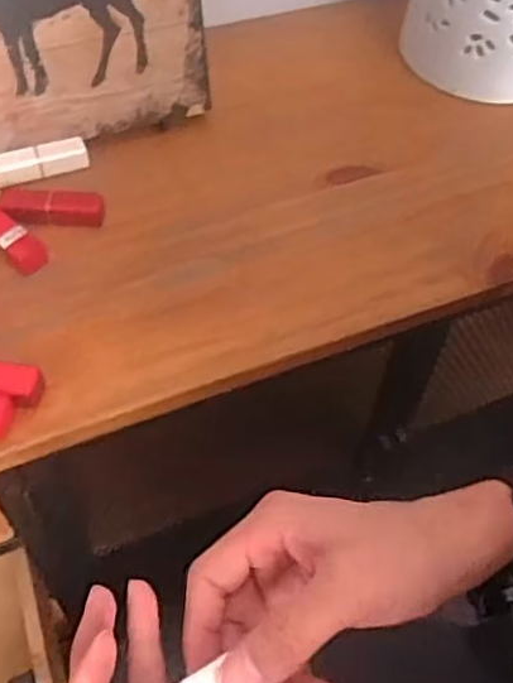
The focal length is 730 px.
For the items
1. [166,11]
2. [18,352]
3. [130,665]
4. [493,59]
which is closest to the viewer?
[130,665]

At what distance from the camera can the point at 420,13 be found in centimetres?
68.0

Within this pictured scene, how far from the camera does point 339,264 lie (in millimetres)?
565

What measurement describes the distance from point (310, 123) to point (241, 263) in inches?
7.14

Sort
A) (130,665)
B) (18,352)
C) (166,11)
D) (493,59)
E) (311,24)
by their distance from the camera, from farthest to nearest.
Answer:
1. (311,24)
2. (493,59)
3. (166,11)
4. (18,352)
5. (130,665)

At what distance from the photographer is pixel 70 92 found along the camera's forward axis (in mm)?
579

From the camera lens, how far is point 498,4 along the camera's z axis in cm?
62.3

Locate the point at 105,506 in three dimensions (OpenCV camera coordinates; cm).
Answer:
(-15.9, 17.1, 80.2)

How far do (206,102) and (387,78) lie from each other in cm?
20.0

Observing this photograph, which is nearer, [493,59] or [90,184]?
[90,184]

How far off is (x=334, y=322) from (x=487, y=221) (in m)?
0.169

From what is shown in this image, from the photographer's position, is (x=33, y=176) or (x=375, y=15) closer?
(x=33, y=176)

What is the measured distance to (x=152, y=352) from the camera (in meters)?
0.511

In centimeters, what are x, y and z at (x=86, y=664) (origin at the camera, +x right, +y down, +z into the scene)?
(-6.9, 13.0, 31.9)

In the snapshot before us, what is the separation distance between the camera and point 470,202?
60.6 centimetres

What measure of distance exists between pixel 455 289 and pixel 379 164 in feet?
0.480

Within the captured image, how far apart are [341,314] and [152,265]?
0.148m

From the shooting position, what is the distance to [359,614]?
328mm

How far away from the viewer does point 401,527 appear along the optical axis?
13.88 inches

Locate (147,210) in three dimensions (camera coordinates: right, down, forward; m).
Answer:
(-0.088, -0.108, 0.587)

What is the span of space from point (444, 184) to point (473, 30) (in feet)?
0.535

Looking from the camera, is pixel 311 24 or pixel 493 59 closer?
pixel 493 59

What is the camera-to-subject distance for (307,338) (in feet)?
1.716
